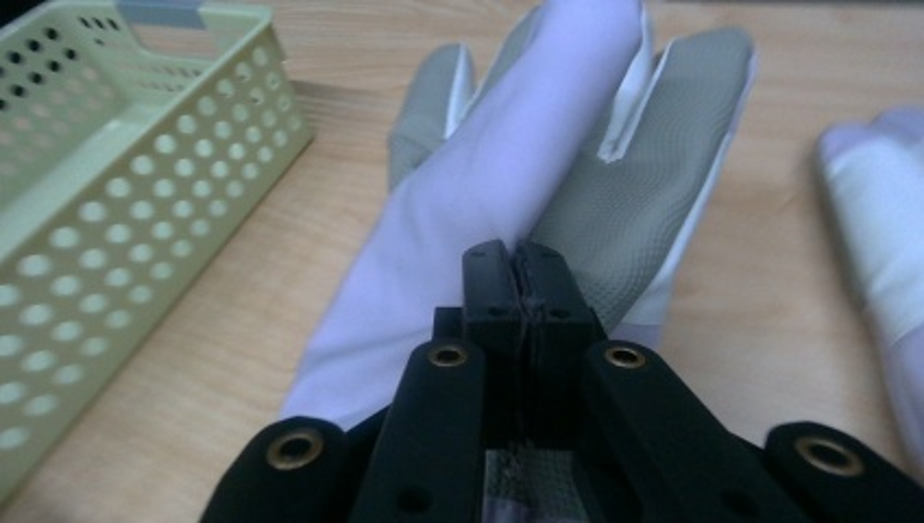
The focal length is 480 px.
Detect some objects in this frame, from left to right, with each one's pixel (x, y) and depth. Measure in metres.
- green plastic basket: [136, 140], 0.213 m
- purple and white cloth: [872, 173], 0.199 m

